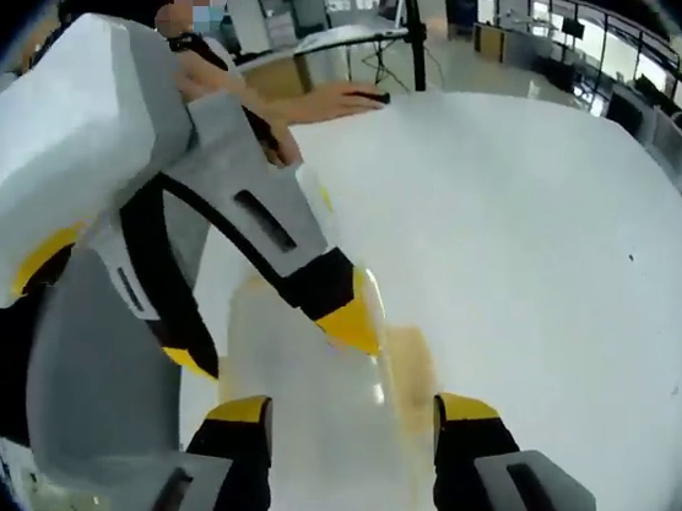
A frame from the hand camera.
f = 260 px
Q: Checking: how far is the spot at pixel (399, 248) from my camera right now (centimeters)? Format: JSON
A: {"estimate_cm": 26.1}
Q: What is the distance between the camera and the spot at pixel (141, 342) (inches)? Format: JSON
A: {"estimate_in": 8.3}
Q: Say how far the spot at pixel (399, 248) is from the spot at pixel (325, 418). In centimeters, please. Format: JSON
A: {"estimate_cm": 17.7}
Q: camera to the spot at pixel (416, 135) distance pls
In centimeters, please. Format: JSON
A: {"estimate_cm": 38.2}
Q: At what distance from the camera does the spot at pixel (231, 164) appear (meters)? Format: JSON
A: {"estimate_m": 0.072}
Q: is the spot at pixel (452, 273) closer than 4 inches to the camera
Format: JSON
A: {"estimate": false}
